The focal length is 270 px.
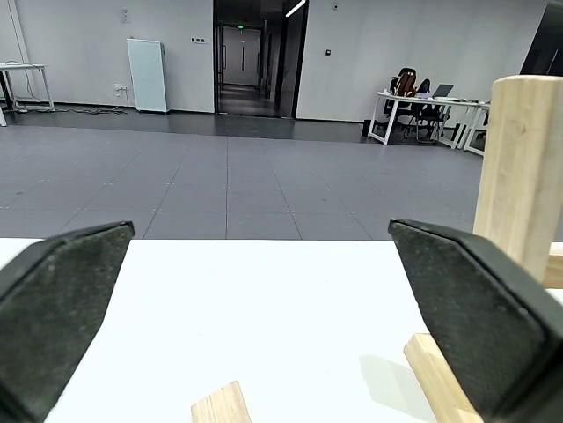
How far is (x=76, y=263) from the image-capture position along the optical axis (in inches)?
2.70

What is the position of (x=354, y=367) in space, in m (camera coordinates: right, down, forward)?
(0.063, 0.122, 0.225)

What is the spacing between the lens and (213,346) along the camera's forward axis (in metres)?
0.230

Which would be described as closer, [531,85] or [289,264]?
[531,85]

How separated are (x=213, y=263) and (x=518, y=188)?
286 mm

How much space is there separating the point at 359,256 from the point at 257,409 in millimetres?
231

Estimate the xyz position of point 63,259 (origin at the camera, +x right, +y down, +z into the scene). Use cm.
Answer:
(-5.2, 0.9, 6.4)

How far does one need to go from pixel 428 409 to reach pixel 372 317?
0.087 metres

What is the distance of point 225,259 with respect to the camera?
334 millimetres

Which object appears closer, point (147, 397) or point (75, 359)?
point (75, 359)

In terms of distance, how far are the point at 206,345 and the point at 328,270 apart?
0.169 m

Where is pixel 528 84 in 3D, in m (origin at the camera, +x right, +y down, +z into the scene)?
(0.122, -0.068, 0.129)

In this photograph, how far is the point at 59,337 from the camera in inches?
2.51

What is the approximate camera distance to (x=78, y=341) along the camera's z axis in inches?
2.79

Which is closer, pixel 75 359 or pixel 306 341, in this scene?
pixel 75 359

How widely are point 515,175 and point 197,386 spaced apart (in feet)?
0.811

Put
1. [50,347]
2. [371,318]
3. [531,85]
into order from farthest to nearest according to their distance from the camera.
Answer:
1. [371,318]
2. [531,85]
3. [50,347]

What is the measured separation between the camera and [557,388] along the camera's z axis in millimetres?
43

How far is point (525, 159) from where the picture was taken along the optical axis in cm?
13.8

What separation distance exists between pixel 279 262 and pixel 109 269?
26.3 centimetres

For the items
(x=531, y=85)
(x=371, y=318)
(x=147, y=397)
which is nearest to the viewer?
(x=531, y=85)

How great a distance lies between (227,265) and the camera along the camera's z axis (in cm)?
32.4

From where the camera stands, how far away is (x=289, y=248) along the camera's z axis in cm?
36.5
